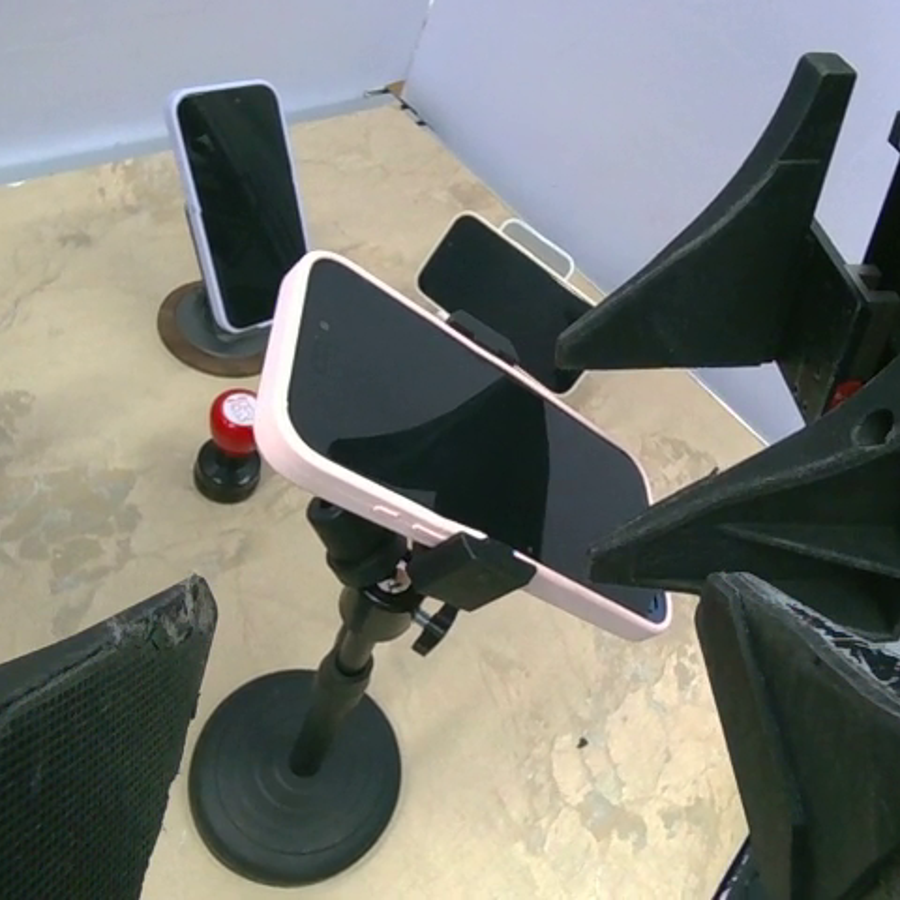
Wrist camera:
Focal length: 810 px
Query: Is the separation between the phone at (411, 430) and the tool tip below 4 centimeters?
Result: No.
